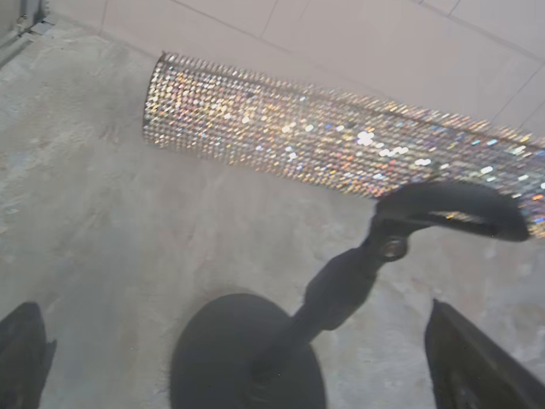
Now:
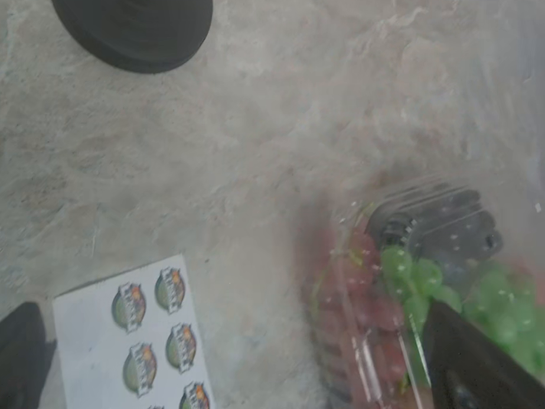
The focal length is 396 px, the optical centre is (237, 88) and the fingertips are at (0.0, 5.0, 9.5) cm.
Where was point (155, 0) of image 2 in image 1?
[270, 400]
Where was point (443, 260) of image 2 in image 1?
out of view
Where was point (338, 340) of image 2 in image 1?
out of view
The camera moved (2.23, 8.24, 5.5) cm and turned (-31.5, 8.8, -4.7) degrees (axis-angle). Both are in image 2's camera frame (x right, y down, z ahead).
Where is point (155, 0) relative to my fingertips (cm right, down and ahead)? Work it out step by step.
Same point in image 1: (270, 400)
Lens distortion: small, but non-square pixels can throw off triangulation
Depth by eye: about 26.8 cm
Right of the camera: about -5.5 cm
Down from the camera: about -5.6 cm
From the fingertips = (right, down, depth) - fingertips = (-5.5, -5.6, 26.8) - (0.0, 5.0, 9.5) = (-5.5, -10.6, 17.3) cm
If I closed now, would that point be between the fingertips? no
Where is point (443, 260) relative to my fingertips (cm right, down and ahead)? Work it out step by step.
Same point in image 1: out of view, so can't triangulate
Depth by eye: about 26.2 cm
Right of the camera: about 13.7 cm
Down from the camera: about 10.7 cm
From the fingertips = (right, down, depth) - fingertips = (13.7, 10.7, 26.2) - (0.0, 5.0, 9.5) = (13.7, 5.7, 16.7) cm
If I closed now, would that point be between the fingertips? no
